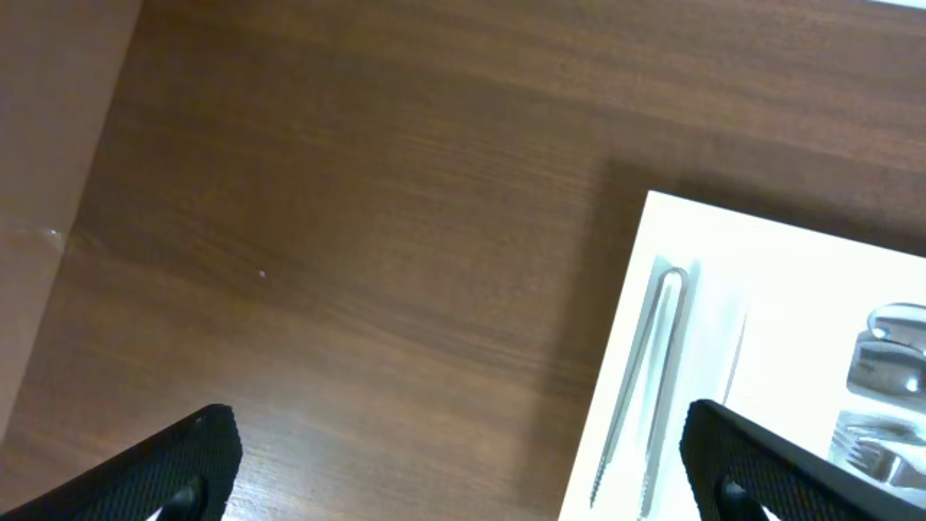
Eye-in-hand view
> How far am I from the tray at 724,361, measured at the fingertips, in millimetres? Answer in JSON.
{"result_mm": 396}
